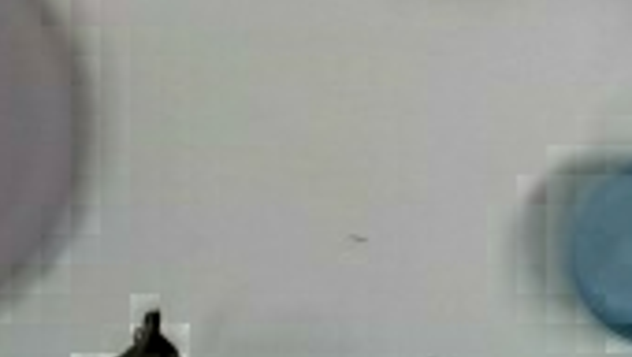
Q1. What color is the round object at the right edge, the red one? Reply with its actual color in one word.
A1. Blue

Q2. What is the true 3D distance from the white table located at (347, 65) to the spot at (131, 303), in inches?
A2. 6.6 inches

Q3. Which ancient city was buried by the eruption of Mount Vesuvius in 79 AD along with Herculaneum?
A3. Pompeii was buried by that eruption.

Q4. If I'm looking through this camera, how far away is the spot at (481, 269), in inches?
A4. 24.3 inches

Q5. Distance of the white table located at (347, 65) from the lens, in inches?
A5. 24.0 inches

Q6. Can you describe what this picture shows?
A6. A blurry view of a pale surface with part of a large pinkish-grey rounded shape on the left, part of a rounded item on the right, and a small dark pointed shape at the bottom.

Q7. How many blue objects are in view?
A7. Just one

